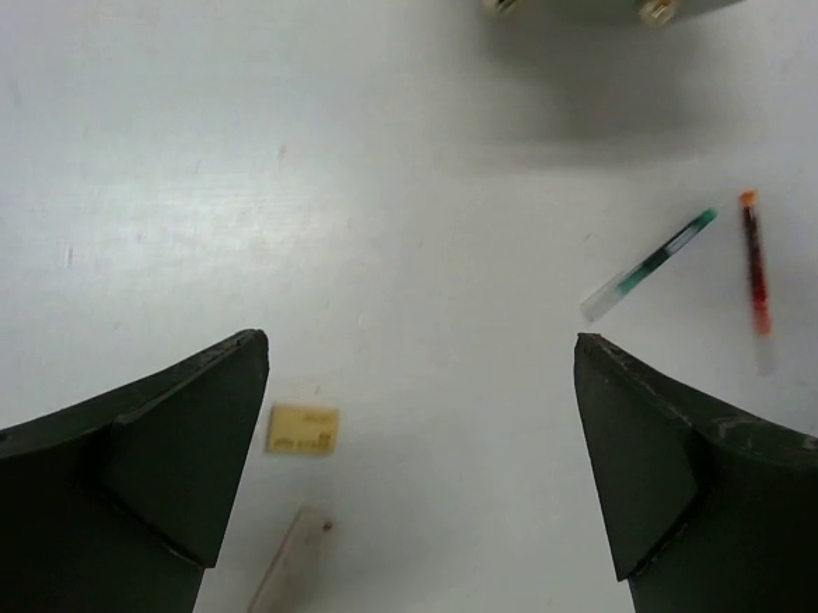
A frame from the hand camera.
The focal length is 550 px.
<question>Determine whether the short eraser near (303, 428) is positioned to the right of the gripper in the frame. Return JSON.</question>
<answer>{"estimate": false}</answer>
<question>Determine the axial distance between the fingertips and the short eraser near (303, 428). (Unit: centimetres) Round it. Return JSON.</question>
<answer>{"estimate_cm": 3}</answer>
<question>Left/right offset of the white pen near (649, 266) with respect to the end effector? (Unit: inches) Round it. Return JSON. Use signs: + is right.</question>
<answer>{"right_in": 6}</answer>
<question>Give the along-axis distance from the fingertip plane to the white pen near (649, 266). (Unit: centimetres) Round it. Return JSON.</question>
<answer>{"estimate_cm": 17}</answer>
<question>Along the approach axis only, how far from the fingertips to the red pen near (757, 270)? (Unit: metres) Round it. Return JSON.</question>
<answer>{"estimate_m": 0.20}</answer>
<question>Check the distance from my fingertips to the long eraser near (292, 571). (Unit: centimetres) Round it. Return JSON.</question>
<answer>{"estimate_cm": 18}</answer>
